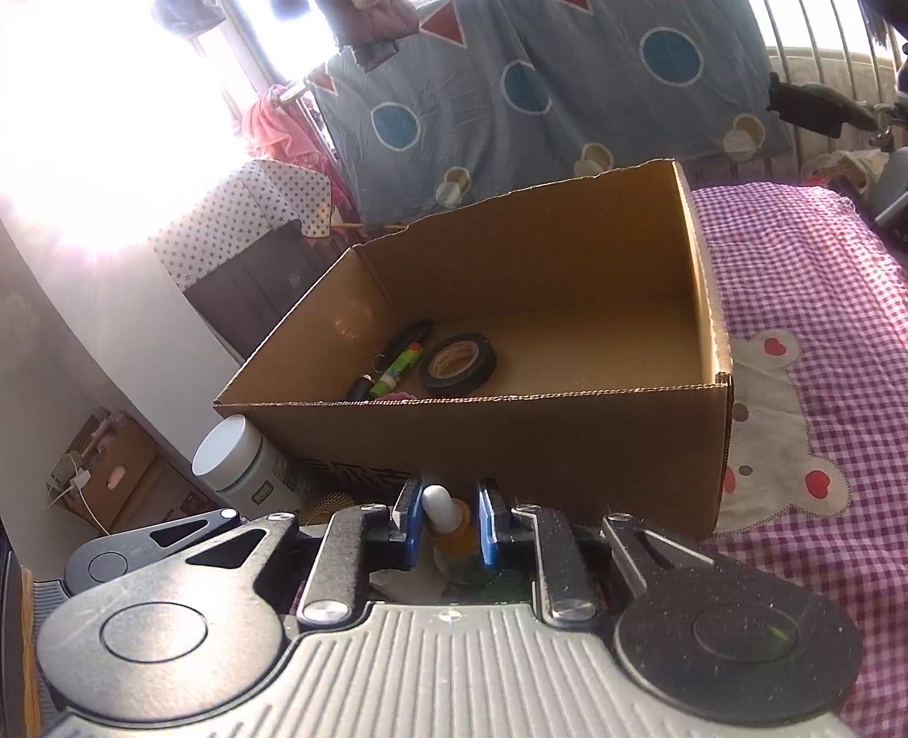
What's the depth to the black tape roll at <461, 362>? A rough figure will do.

About 35 cm

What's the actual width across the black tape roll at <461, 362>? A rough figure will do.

About 6 cm

